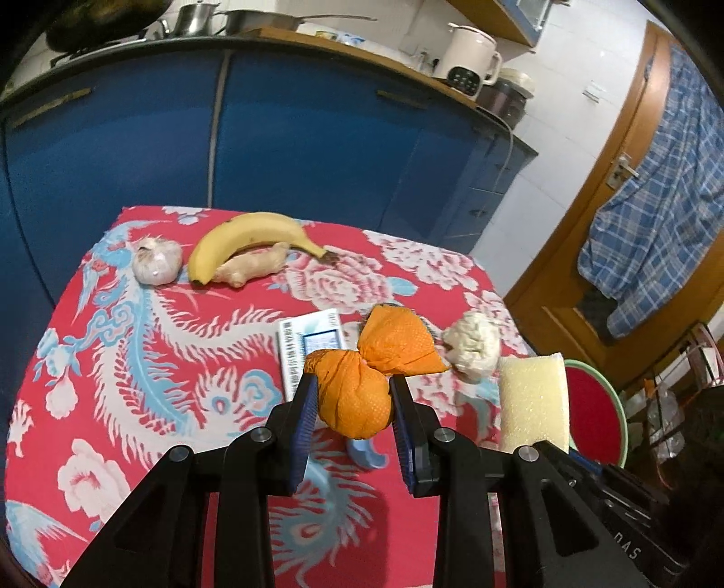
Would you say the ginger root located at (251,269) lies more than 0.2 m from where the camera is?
yes
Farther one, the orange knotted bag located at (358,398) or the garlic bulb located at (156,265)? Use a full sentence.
Comparing the orange knotted bag located at (358,398) with the garlic bulb located at (156,265), the object at greater depth is the garlic bulb.
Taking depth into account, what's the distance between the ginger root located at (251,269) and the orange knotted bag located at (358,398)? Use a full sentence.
Between the ginger root located at (251,269) and the orange knotted bag located at (358,398), the distance is 0.192 m.
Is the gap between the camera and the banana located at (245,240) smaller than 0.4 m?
yes
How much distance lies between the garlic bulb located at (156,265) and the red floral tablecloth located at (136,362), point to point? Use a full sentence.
As the crow flies, the garlic bulb located at (156,265) to the red floral tablecloth located at (136,362) is 0.090 m.
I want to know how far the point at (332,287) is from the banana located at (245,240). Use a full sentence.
Going straight from the point at (332,287) to the banana located at (245,240) covers 0.108 m.
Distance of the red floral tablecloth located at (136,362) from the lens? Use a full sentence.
The red floral tablecloth located at (136,362) has a depth from the camera of 0.170 m.
